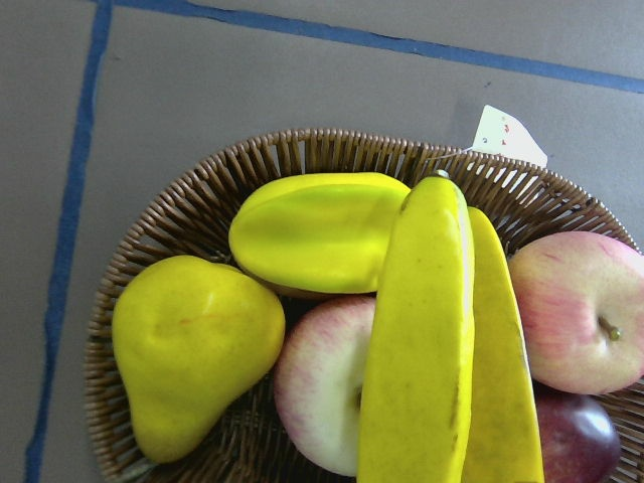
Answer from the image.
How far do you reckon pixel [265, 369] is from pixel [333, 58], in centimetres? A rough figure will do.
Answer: 19 cm
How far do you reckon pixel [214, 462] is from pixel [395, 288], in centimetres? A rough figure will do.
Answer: 15 cm
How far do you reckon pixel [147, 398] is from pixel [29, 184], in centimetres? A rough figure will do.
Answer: 15 cm
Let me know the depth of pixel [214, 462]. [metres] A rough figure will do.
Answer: 0.24 m
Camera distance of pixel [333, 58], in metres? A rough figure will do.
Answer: 0.29 m
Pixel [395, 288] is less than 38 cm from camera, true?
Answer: Yes
